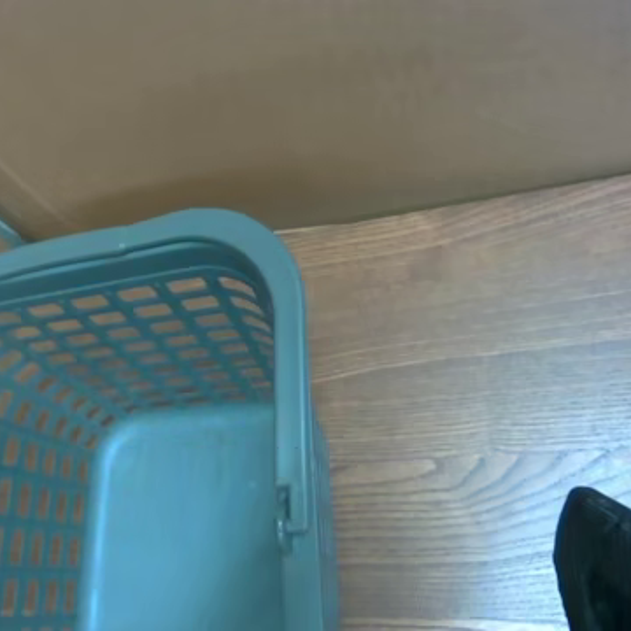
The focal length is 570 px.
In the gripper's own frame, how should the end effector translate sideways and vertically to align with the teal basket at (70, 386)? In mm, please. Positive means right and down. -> (-155, 204)
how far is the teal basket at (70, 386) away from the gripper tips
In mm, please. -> 435
